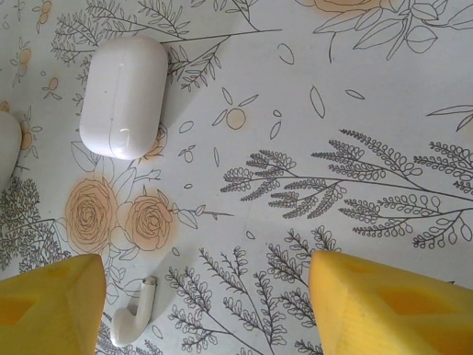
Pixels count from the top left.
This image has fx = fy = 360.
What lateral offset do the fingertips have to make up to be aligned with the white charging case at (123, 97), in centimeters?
3.6 centimeters left
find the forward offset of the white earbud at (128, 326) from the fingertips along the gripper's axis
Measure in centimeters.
3.8 centimeters
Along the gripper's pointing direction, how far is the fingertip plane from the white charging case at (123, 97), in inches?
3.3 inches
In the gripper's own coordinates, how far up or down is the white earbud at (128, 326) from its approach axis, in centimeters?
7.3 centimeters down
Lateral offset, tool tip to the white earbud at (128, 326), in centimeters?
3.4 centimeters left
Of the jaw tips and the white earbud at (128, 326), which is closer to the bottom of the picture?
the white earbud at (128, 326)
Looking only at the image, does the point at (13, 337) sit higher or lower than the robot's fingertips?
lower
